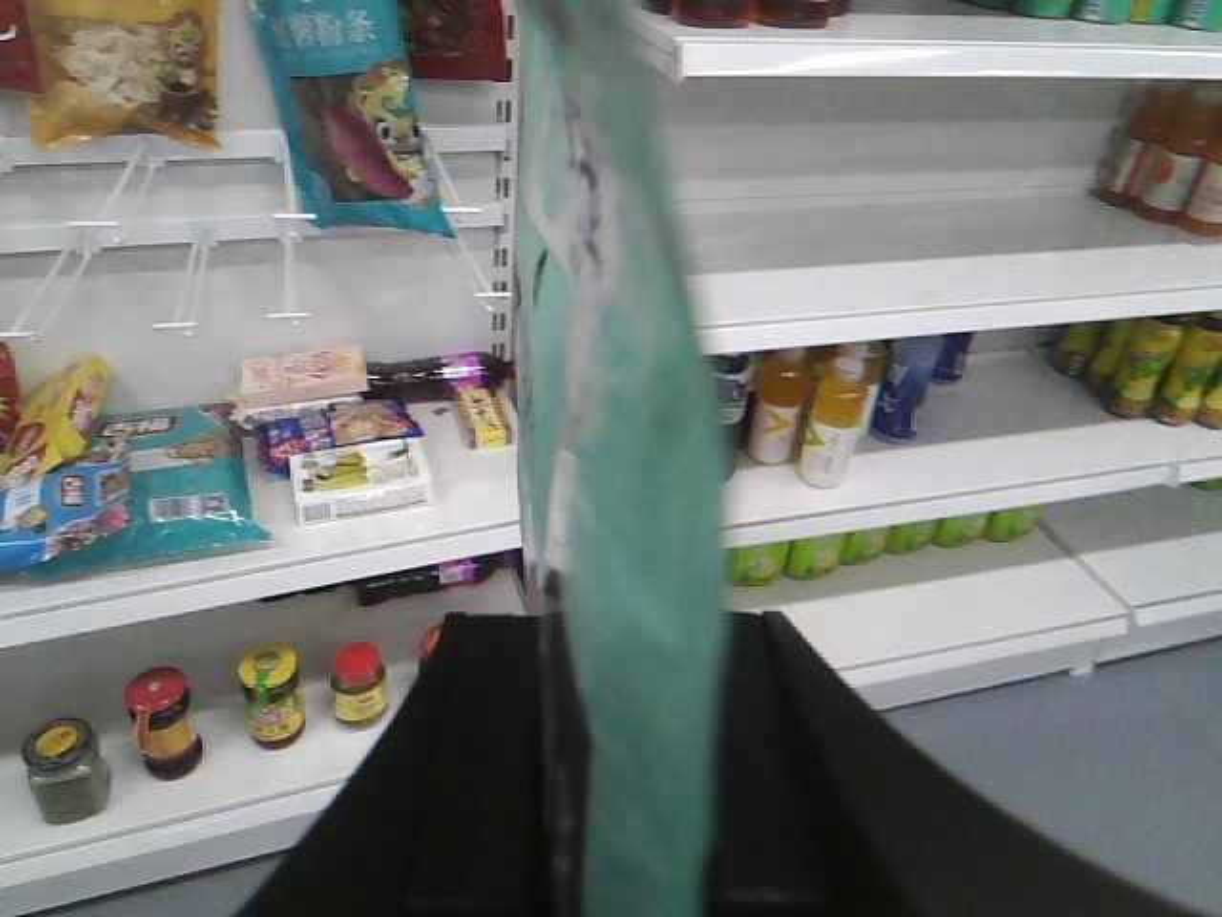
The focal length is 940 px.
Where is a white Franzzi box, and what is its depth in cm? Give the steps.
Location: (340, 482)
Opposite edges: (292, 491), (427, 467)
Size in pixels = √((427 - 292)² + (491 - 467)²) = 137 px
Actual size ≈ 15.2 cm
Depth = focal length × actual size / size in pixels = 940 × 15.2 / 137 = 104.3 cm
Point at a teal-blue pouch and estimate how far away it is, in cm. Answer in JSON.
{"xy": [333, 52], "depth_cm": 95.8}
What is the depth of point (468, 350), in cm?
132.5
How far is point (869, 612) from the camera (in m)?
1.451
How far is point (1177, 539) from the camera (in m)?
1.657
